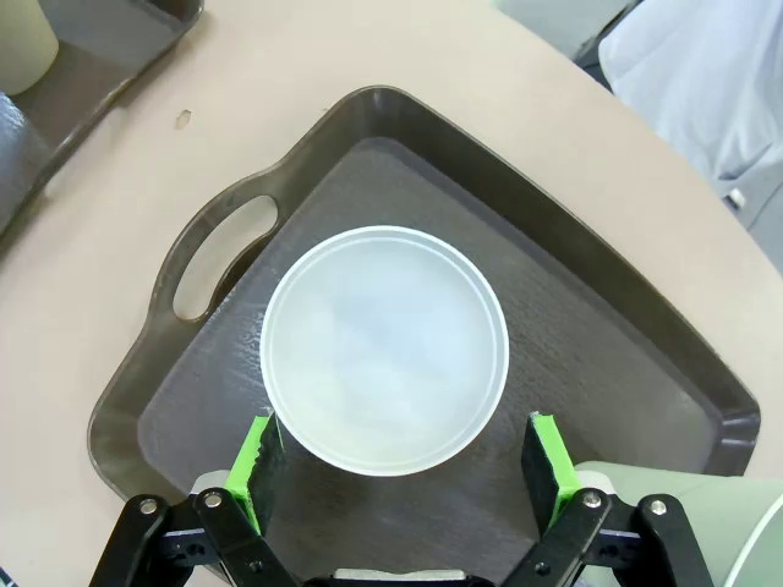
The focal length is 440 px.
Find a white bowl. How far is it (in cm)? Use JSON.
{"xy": [384, 335], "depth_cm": 24.1}
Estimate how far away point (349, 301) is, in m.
0.23
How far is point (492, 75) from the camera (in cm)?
29.5
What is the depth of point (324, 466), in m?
0.23
